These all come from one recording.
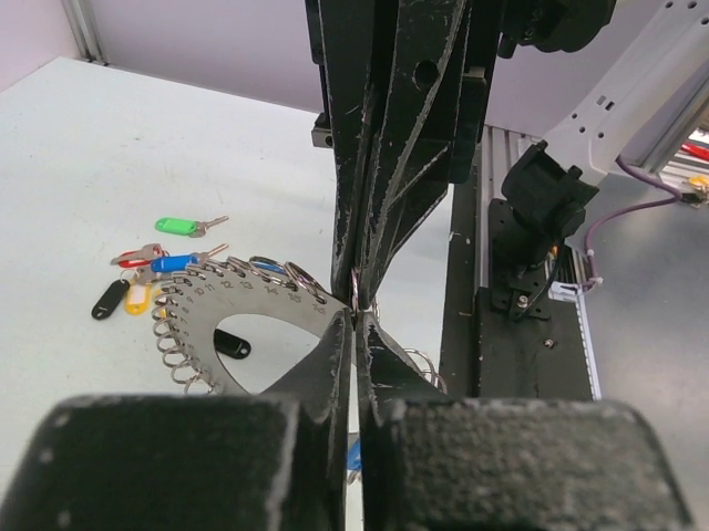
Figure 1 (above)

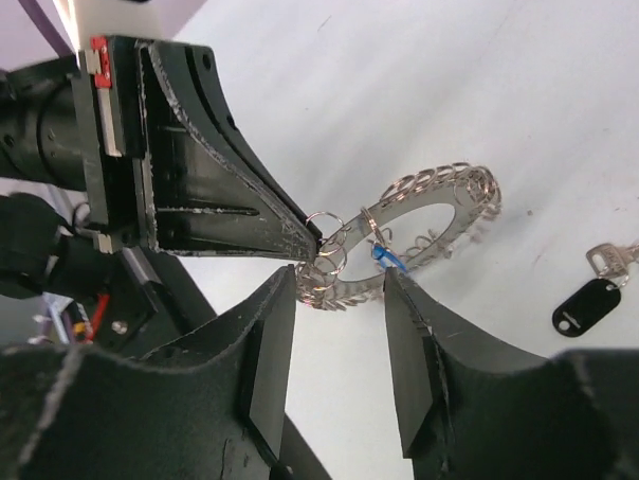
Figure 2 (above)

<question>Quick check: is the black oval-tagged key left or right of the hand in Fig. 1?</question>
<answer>Left</answer>
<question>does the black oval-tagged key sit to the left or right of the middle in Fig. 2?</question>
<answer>Right</answer>
